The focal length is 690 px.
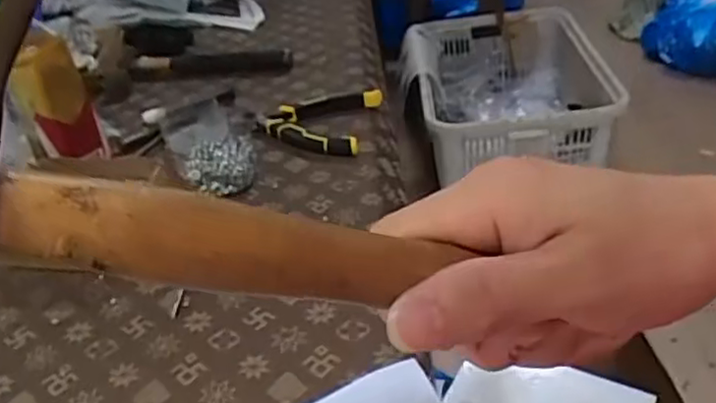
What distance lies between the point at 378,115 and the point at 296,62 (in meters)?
0.173

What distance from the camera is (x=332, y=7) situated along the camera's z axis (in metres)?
0.987

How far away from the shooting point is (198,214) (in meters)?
0.175

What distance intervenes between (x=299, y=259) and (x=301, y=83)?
63.2 centimetres

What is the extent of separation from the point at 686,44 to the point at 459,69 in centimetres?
85.1

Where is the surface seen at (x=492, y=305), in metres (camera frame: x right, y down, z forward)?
(0.041, 0.031, 0.209)

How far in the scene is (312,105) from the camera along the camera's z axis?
74.0 centimetres

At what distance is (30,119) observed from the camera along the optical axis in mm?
641

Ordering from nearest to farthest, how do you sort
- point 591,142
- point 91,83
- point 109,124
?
point 109,124 < point 91,83 < point 591,142

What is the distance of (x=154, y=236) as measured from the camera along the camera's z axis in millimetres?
170

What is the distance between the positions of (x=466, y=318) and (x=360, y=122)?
519 mm

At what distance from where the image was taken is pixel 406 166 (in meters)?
1.600

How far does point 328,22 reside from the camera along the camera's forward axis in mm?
937

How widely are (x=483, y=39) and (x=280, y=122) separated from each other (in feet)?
4.424

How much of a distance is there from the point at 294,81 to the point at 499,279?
63.8 cm

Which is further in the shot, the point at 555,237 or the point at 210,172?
the point at 210,172

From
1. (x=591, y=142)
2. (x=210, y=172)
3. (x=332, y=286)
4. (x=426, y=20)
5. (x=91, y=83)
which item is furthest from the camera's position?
(x=426, y=20)

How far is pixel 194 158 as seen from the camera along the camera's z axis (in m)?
0.633

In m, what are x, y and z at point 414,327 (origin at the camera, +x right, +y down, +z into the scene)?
(0.017, 0.039, 0.210)

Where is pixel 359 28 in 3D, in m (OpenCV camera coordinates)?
(0.002, -0.227, 0.910)

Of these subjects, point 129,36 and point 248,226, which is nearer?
point 248,226

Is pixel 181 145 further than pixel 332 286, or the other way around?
pixel 181 145

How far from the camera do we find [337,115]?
2.368ft
